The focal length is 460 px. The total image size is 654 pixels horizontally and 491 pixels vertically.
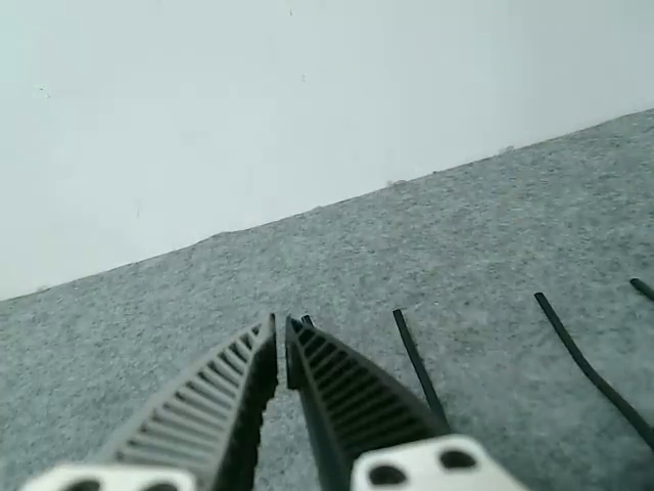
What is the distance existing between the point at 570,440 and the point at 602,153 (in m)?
0.305

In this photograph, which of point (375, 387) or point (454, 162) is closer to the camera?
point (375, 387)

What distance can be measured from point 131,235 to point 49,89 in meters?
0.149

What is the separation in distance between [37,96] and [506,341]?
41.4 centimetres

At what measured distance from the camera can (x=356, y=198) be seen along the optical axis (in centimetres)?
47.5

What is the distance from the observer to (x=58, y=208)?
444 mm

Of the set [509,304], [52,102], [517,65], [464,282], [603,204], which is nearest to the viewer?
[509,304]

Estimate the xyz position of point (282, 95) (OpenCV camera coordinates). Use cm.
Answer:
(-3.9, -13.7, 41.8)

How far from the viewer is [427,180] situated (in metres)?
0.468

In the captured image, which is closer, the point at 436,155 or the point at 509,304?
the point at 509,304

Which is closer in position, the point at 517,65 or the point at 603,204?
the point at 603,204

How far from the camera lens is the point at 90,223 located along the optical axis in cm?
45.6

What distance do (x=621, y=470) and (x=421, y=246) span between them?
0.208 metres

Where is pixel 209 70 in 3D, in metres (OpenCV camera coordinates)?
(-0.099, -0.153, 0.399)

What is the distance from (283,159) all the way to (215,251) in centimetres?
11.3

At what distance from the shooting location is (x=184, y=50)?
38.9 cm

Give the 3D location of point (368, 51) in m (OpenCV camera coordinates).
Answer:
(0.038, -0.172, 0.408)

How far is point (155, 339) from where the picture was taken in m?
0.364

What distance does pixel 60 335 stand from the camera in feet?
1.323

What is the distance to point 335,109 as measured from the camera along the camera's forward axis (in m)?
0.431

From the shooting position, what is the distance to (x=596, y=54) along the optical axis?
1.431 ft

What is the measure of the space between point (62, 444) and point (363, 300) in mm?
219

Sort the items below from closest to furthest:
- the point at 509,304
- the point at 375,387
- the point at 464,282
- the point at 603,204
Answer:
1. the point at 375,387
2. the point at 509,304
3. the point at 464,282
4. the point at 603,204
